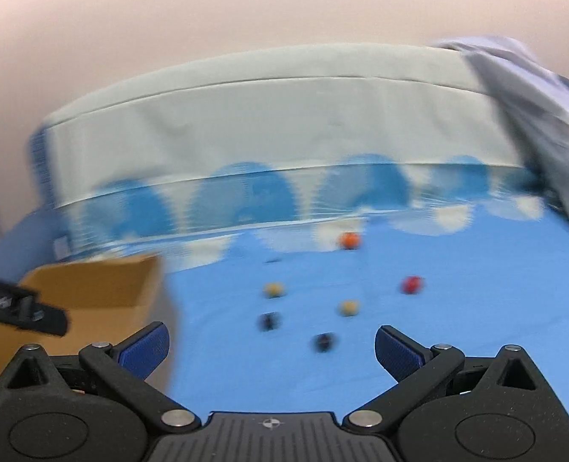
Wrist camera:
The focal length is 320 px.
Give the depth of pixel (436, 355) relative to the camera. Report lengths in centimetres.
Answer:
It's 8.7 centimetres away.
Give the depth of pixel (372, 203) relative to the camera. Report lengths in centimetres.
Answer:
It's 77.2 centimetres away.
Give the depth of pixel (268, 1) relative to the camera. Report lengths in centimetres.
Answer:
It's 71.2 centimetres away.
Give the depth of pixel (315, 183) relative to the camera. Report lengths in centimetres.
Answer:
It's 74.9 centimetres away.
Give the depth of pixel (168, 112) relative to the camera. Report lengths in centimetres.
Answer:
It's 66.6 centimetres away.
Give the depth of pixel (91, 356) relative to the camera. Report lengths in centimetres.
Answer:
It's 7.5 centimetres away.
